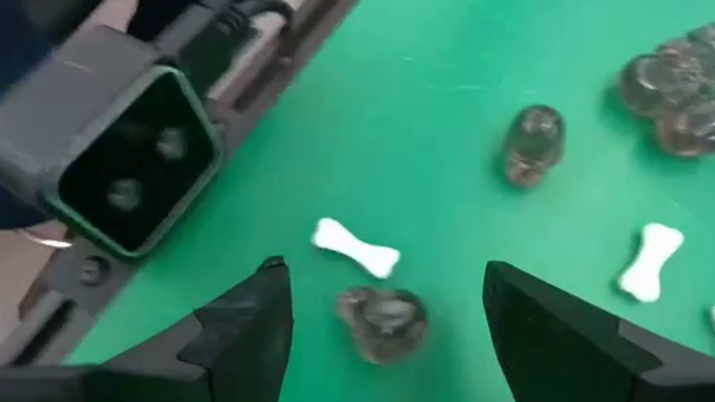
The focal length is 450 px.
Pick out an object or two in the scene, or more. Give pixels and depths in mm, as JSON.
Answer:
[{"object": "scattered skulls", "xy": [383, 323], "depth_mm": 125}]

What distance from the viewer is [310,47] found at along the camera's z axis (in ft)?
0.56

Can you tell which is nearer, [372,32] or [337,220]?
[337,220]

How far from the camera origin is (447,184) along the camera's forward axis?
5.74 inches

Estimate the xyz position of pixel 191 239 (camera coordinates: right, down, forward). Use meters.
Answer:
(-0.051, 0.012, 0.137)

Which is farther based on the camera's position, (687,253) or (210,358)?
(687,253)

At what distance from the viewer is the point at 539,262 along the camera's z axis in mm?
135

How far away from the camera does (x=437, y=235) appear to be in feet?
0.45

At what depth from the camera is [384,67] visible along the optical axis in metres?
0.17

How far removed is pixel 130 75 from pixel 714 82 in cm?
17.8

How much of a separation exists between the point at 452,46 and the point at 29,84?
5.32 inches

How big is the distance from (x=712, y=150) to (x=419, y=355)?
11.6 centimetres

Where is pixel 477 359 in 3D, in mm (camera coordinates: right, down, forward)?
(33, 43, 123)

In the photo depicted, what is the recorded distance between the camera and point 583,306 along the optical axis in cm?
7.8

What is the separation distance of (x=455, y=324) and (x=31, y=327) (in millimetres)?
119

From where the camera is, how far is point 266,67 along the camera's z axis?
6.44 inches

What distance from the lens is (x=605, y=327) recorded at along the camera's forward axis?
7.0cm

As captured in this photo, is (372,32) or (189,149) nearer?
(189,149)
